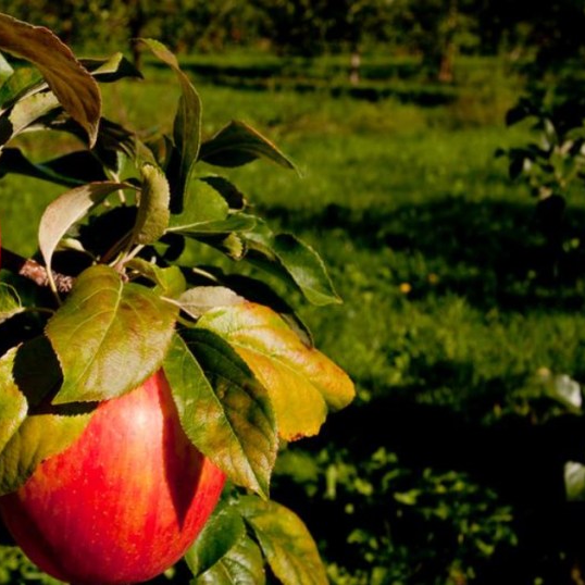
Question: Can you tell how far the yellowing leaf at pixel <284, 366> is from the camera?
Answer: 48.9 cm

